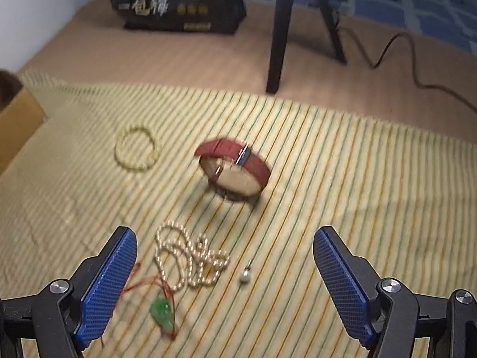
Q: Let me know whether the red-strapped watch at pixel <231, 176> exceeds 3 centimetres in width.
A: yes
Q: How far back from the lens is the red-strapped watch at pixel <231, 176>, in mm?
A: The camera is 244 millimetres from the red-strapped watch at pixel <231, 176>.
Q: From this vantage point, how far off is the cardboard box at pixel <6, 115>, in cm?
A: 27.1 centimetres, roughly.
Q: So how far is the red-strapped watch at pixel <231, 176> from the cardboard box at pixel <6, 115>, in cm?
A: About 29.5 centimetres apart.
